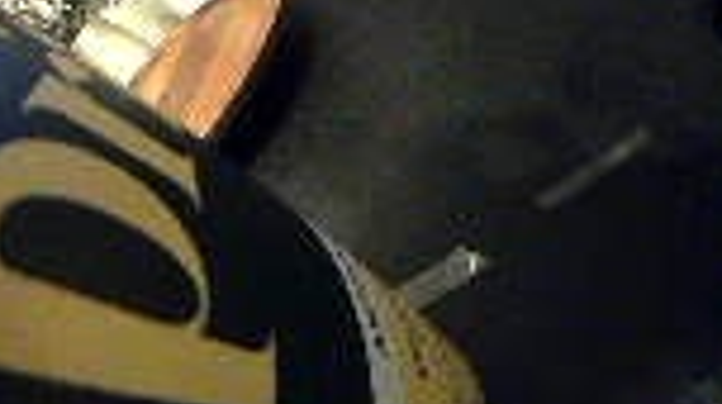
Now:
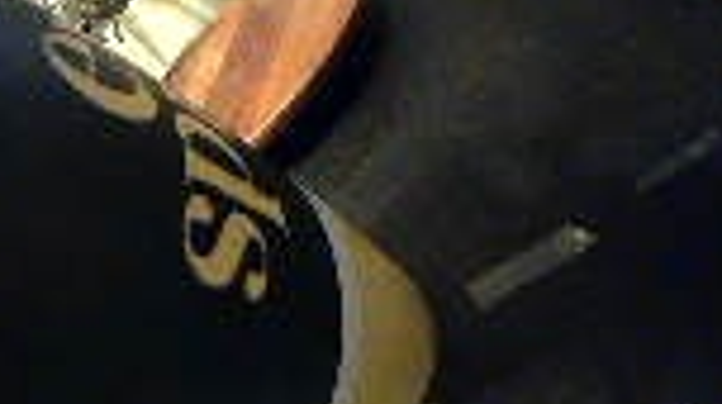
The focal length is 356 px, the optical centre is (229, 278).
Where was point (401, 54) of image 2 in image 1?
[322, 75]
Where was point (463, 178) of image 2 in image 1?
[369, 195]
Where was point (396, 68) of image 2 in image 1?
[317, 90]
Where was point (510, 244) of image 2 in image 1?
[411, 258]
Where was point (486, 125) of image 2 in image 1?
[394, 140]
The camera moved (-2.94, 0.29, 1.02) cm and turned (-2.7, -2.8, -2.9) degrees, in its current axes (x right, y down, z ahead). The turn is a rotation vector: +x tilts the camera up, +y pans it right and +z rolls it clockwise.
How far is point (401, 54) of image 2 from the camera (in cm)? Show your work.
Match in image 1: (322, 75)
Lens distortion: too large to triangulate
Depth: about 17.6 cm
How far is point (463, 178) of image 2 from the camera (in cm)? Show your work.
Match in image 1: (369, 195)
Lens distortion: too large to triangulate
Depth: about 13.0 cm
